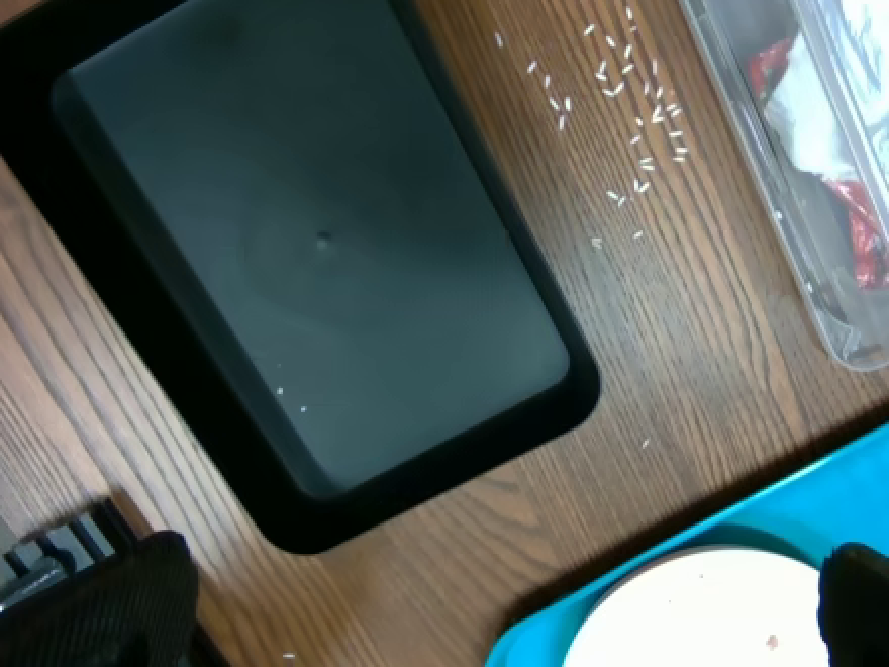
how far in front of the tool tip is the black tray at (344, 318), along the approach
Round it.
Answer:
Approx. 24 centimetres.
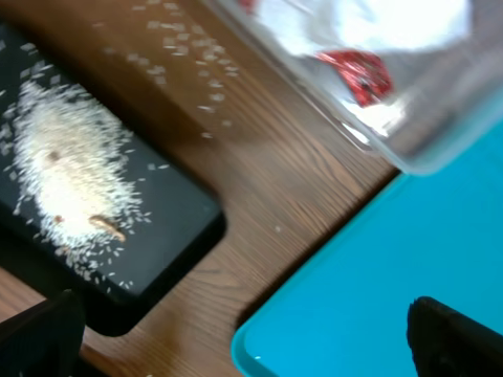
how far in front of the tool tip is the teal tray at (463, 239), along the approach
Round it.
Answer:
Approx. 22 centimetres.
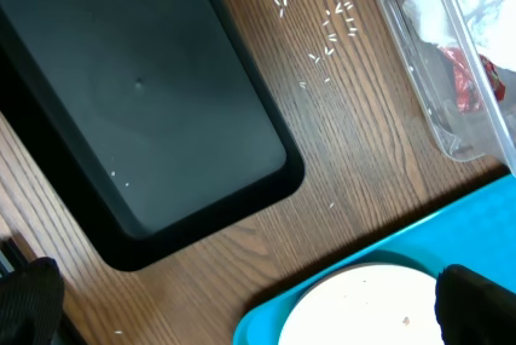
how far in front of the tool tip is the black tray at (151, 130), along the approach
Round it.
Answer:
Approx. 24 centimetres.
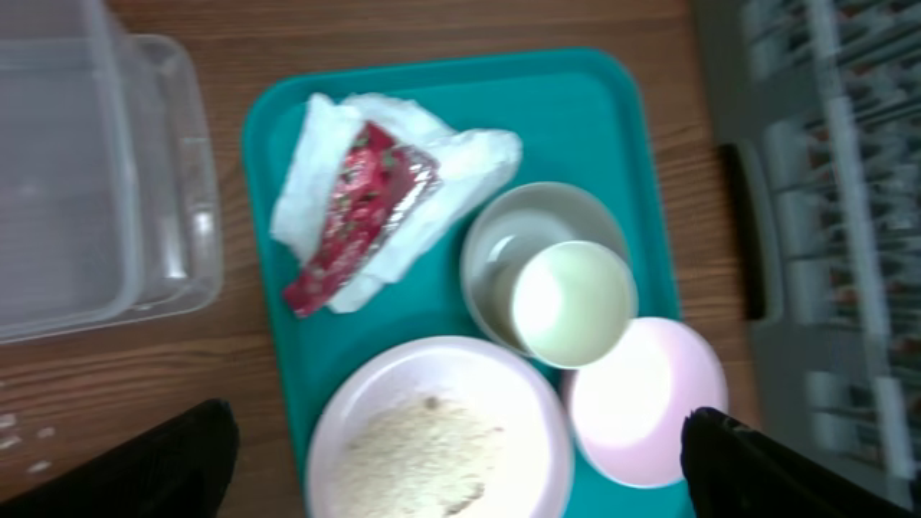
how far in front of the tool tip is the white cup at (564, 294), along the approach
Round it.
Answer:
Approx. 18 centimetres.
